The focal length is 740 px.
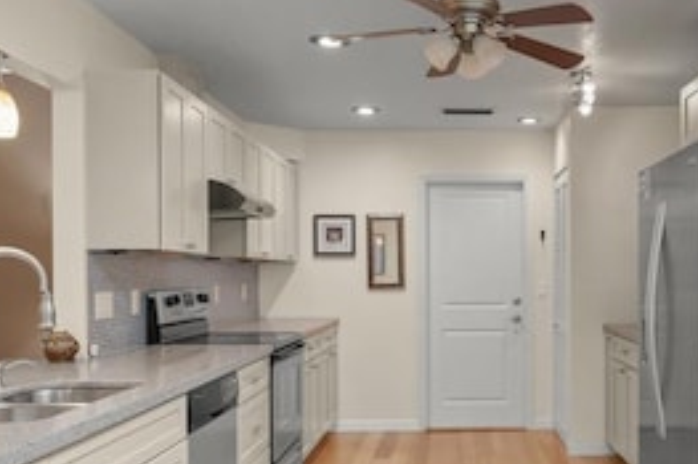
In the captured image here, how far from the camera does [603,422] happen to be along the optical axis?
491 centimetres

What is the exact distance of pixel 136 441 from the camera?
240cm

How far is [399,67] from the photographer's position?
13.6ft

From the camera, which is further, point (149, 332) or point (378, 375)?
point (378, 375)

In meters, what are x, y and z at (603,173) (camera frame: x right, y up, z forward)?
(1.82, 0.41, 5.00)

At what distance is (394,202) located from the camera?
611 centimetres

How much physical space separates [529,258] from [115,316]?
339 cm

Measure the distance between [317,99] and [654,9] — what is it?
2.48 meters

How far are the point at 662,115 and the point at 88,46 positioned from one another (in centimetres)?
363

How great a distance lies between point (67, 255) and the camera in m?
3.40

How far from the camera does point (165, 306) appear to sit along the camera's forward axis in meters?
4.15

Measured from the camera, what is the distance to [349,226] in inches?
243

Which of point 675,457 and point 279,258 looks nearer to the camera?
point 675,457

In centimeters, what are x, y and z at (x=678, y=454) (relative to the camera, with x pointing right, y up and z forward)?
(131, -89, 272)

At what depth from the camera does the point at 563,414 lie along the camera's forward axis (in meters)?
5.21

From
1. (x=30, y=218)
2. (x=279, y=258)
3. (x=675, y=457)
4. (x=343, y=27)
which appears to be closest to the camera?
(x=675, y=457)

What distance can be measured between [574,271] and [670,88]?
138 centimetres

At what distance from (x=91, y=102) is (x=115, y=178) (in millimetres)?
341

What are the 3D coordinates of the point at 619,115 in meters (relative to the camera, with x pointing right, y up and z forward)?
(1.93, 0.82, 5.01)

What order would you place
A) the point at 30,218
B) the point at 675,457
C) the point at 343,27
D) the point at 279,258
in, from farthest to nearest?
the point at 279,258 → the point at 30,218 → the point at 343,27 → the point at 675,457

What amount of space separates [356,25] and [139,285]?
67.9 inches

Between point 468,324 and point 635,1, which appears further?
point 468,324

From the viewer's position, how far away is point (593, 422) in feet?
16.2
